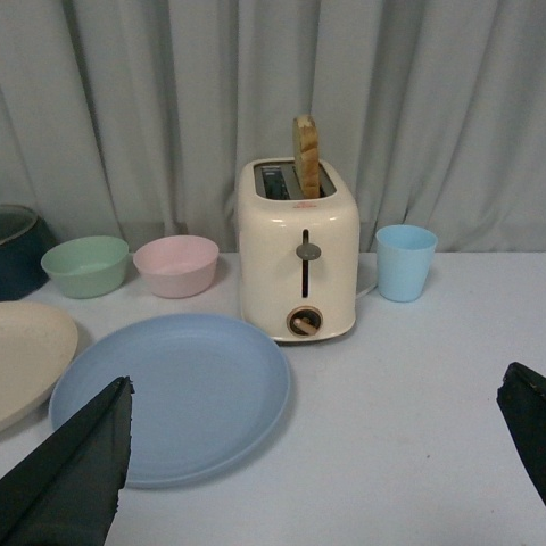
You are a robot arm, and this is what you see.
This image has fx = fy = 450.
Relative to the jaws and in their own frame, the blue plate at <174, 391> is 96 millimetres left, 258 millimetres down and 262 millimetres forward.
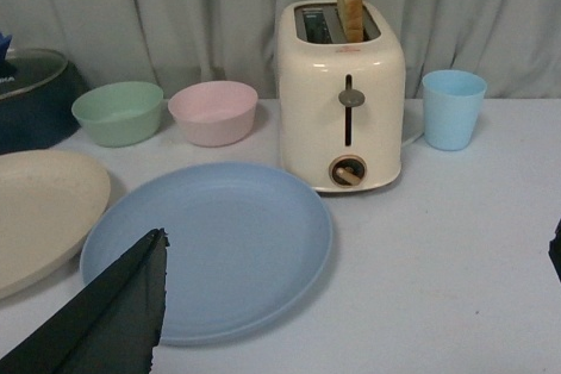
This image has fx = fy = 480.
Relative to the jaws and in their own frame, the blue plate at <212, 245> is 95 millimetres left, 258 millimetres down and 260 millimetres forward.
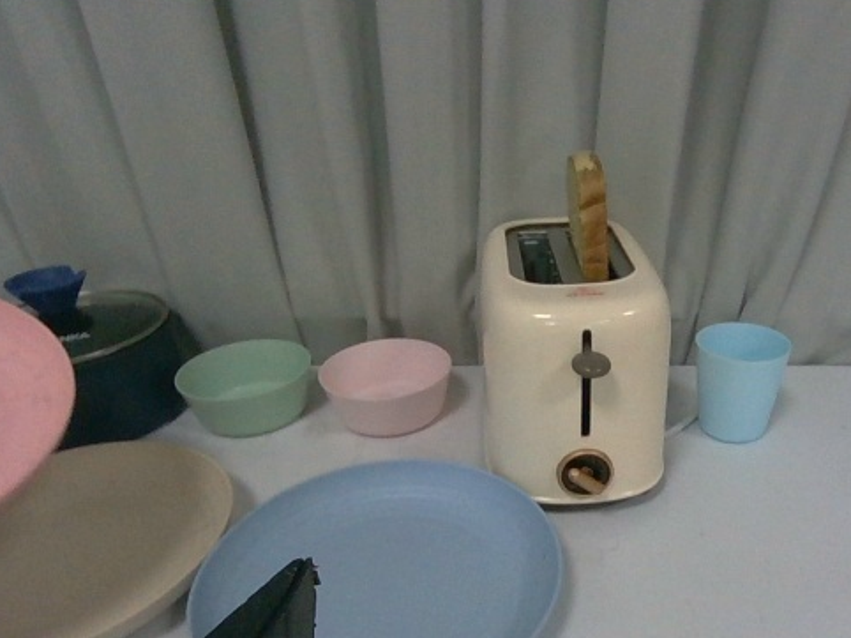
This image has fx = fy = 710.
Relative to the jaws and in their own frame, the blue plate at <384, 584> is 94 millimetres left, 257 millimetres down and 259 millimetres forward.
